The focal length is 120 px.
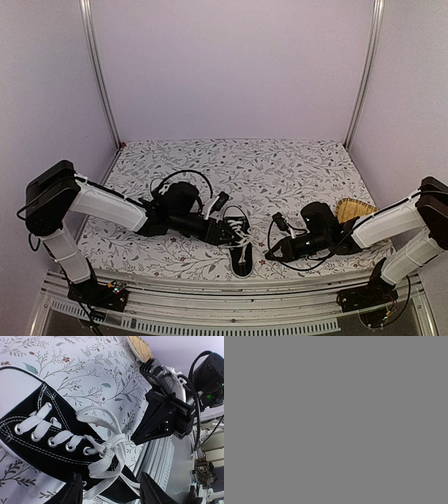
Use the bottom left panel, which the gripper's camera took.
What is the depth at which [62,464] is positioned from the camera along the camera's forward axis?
0.335ft

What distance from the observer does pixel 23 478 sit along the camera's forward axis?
0.098 m

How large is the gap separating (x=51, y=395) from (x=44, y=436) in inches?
1.89

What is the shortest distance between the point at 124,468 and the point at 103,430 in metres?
0.072

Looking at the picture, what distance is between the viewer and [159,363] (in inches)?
5.13

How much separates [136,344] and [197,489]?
0.960 m

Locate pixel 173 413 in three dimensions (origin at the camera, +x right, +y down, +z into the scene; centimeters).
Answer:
(9.7, -0.8, 17.0)

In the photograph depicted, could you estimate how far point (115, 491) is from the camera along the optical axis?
0.448ft

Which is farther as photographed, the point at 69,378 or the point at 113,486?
the point at 69,378

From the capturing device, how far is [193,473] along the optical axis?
56.9 cm

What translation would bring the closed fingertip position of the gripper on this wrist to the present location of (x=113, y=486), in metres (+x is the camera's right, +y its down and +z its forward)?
(0.003, 0.036, 0.044)

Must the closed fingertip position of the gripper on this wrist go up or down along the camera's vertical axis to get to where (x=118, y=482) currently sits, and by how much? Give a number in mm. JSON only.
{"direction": "down", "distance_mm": 32}

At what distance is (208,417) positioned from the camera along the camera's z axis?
53.8cm

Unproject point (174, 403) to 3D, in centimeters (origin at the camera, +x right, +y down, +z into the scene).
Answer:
(10.4, -2.5, 17.7)

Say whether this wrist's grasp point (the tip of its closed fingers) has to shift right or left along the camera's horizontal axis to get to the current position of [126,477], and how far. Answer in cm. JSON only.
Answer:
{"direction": "right", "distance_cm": 2.0}

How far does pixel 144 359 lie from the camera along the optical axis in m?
0.333

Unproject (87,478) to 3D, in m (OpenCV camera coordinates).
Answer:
(-0.025, 0.064, 0.113)

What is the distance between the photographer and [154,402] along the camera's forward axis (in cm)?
19.4

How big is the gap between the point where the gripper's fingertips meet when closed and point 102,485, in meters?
0.027

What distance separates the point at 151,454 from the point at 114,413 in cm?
14.6

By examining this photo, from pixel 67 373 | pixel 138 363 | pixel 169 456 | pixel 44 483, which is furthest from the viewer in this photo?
pixel 138 363

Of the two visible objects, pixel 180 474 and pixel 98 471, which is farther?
pixel 180 474

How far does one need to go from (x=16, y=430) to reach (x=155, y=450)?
0.306m

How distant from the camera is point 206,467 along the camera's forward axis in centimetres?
222.0

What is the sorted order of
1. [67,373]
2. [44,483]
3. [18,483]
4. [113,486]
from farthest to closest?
[67,373] → [113,486] → [44,483] → [18,483]

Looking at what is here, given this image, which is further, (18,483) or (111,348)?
(111,348)

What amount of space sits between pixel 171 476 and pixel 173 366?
0.511m
